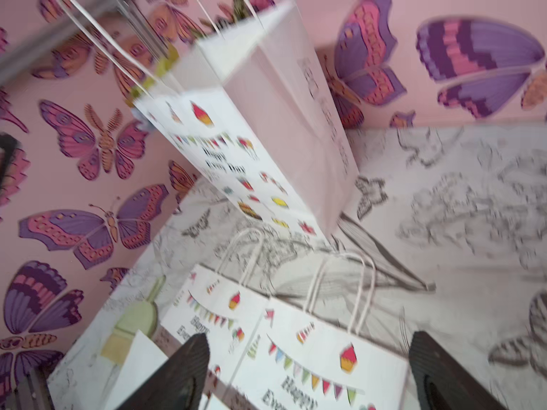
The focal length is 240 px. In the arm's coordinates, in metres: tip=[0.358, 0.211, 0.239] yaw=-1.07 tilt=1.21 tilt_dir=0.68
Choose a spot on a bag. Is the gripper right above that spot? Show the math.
Bag: pixel (315, 377)
Going straight down, the gripper lands at: (400, 402)
Offset right in the image ~ -0.096 m
Offset up in the image ~ 0.025 m
Image right, in the arm's axes = (cos(yaw), sin(yaw)) = (cos(-1.07), sin(-1.07)) = (0.480, -0.877)
Image up, in the arm's axes = (-sin(yaw), cos(yaw)) = (0.877, 0.480)
Move = offset right * image right + offset up * image up = -0.096 * (0.480, -0.877) + 0.025 * (0.877, 0.480) = (-0.024, 0.096) m
Goal = tip + move = (0.358, 0.211) + (-0.024, 0.096) = (0.334, 0.307) m
Distance to move = sqrt((-0.024)**2 + 0.096**2) = 0.099 m
Lined up (within 0.02 m)? 0.099 >= 0.02, so no
